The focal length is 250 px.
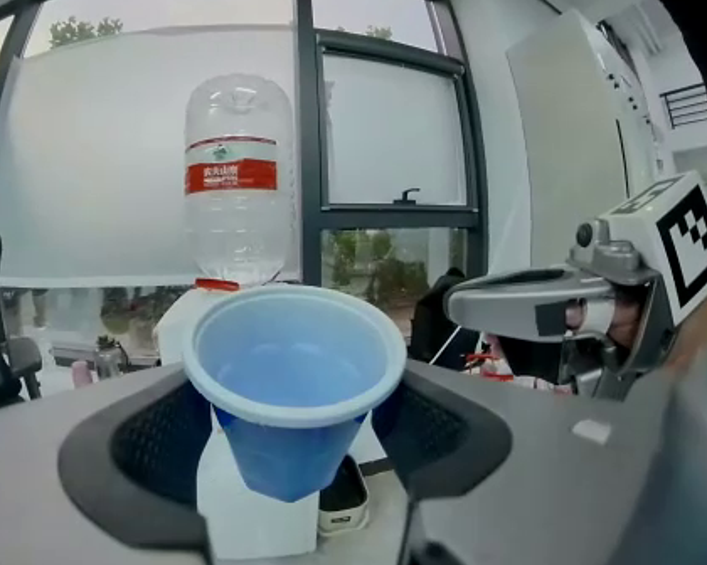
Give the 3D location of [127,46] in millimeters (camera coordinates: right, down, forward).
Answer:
(-928, -1029, 526)

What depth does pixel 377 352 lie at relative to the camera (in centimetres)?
10.4

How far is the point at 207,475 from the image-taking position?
1.643 ft

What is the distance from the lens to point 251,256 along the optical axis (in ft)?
1.419

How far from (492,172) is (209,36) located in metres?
1.480

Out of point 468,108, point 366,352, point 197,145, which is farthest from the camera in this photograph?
point 468,108

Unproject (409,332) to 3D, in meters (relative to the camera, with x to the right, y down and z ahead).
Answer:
(0.296, 0.259, 1.368)

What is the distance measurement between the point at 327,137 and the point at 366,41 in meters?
0.527

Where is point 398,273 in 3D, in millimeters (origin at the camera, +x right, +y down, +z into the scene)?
(219, -44, 1279)

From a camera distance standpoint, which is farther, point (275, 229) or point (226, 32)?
point (226, 32)

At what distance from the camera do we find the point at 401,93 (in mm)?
1029

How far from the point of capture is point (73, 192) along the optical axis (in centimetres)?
59.5

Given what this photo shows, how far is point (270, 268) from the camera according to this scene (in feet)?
1.569

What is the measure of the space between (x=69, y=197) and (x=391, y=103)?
1498 mm

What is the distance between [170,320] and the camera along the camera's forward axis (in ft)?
1.180

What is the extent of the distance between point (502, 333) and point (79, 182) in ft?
4.353

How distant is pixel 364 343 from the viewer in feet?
0.355

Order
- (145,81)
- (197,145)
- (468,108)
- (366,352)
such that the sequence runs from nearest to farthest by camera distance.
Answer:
(366,352) < (197,145) < (145,81) < (468,108)

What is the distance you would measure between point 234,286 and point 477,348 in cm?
90.8

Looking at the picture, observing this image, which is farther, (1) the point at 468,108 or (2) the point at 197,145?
(1) the point at 468,108

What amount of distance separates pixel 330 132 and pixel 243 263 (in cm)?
78.7

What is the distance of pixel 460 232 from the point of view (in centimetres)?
135.8

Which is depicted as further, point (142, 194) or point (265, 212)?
point (142, 194)
